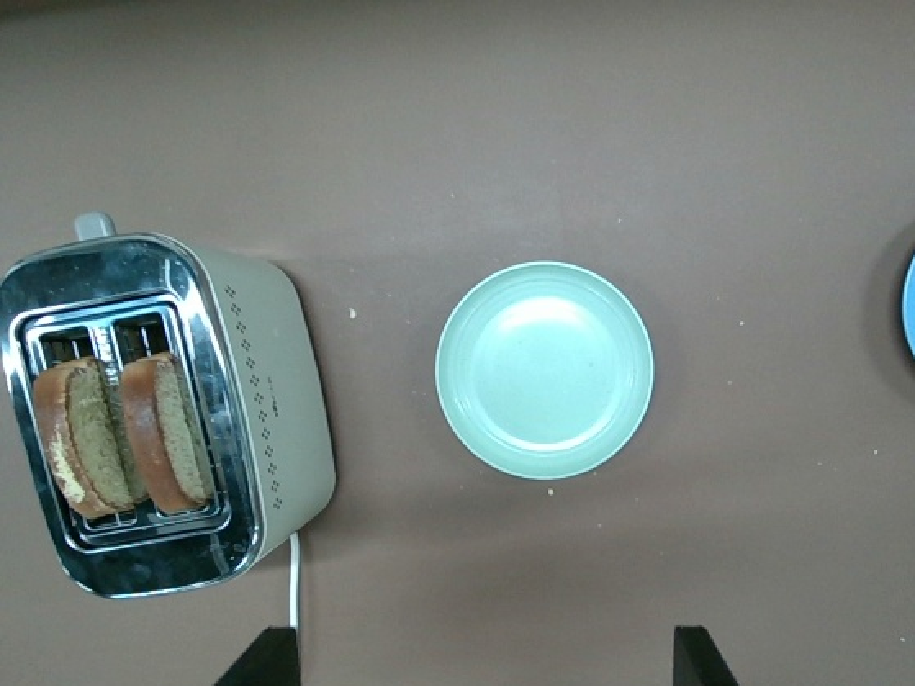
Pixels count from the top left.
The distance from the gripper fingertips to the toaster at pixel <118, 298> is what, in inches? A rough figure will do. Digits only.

15

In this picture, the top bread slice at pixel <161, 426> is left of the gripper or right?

left

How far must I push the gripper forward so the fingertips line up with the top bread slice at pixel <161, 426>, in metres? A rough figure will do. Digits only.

0.24

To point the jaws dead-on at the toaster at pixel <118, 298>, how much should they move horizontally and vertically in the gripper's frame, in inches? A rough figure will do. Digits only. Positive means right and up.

-10, 4

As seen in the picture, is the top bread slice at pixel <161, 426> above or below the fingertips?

above

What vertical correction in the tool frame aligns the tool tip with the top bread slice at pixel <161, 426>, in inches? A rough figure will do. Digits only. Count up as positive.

1

